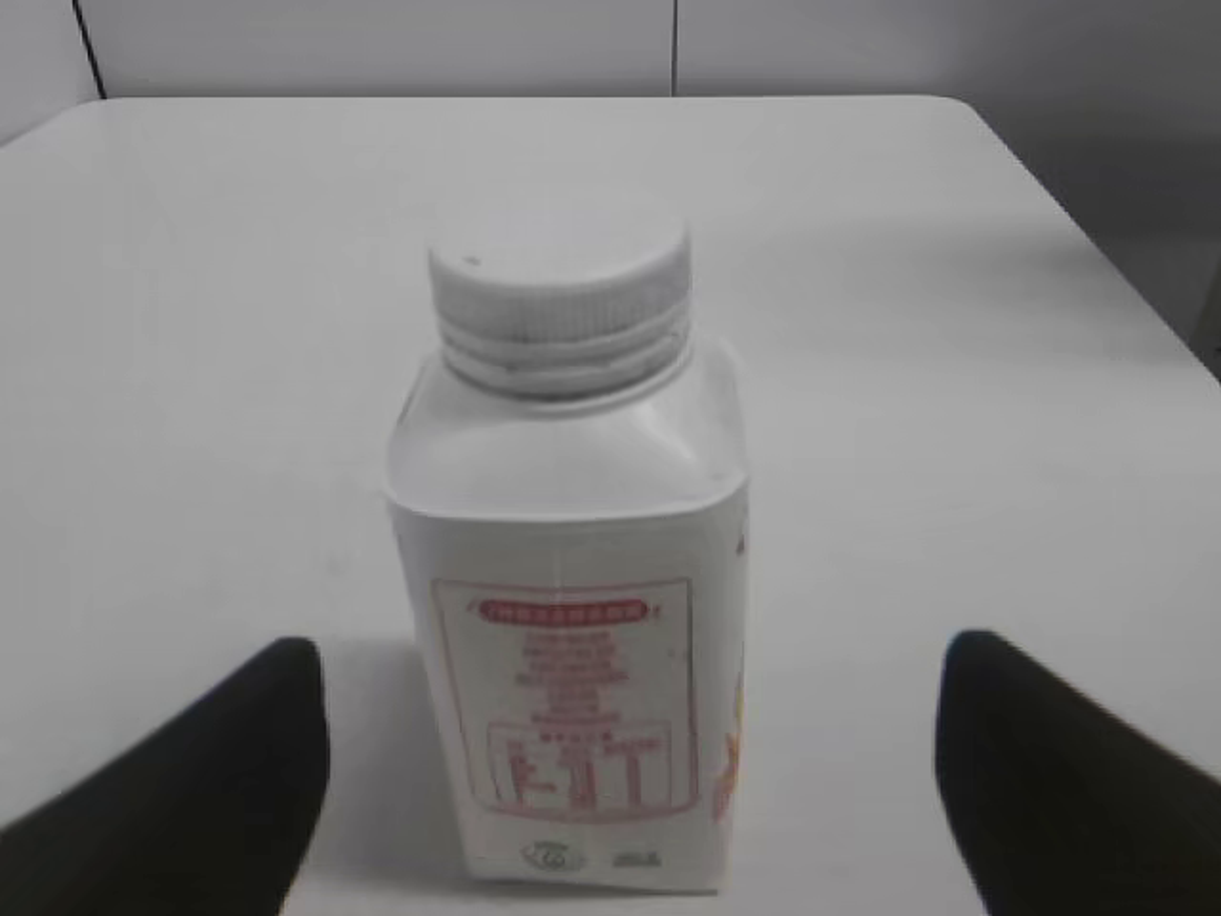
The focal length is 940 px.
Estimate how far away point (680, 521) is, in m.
0.135
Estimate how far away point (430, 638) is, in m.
0.151
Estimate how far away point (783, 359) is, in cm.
35.9
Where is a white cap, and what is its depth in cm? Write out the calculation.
Position in the image: (561, 285)
Edges: (434, 291), (689, 291)
Size in pixels = 689 − 434 = 255 px
Real size ≈ 3.8 cm
Distance from the camera = focal length × real size / size in pixels = 940 × 3.8 / 255 = 14.0 cm
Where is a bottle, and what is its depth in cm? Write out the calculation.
Position in the image: (565, 478)
Edges: (397, 540), (745, 540)
Size in pixels = 745 − 397 = 348 px
Real size ≈ 5.3 cm
Distance from the camera = focal length × real size / size in pixels = 940 × 5.3 / 348 = 14.3 cm
